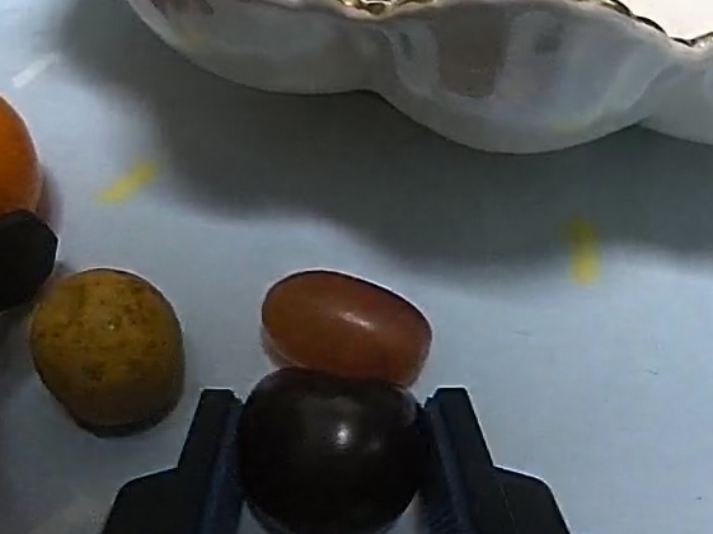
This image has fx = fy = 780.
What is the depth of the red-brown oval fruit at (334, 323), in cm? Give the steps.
Physical size: about 2.9 cm
Edges: (261, 311), (432, 339)
Size in the image = sqrt((432 - 261)^2 + (339 - 311)^2) = 173 px
Distance = focal length * physical size / size in the image = 780 * 2.9 / 173 = 13.1 cm
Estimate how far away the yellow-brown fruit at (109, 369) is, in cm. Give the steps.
Physical size: about 2.8 cm
Edges: (94, 268), (120, 436)
Size in the image = sqrt((120 - 94)^2 + (436 - 268)^2) = 170 px
Distance = focal length * physical size / size in the image = 780 * 2.8 / 170 = 12.8 cm
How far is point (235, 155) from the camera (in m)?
0.17
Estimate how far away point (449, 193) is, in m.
0.16
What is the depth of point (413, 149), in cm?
17.0
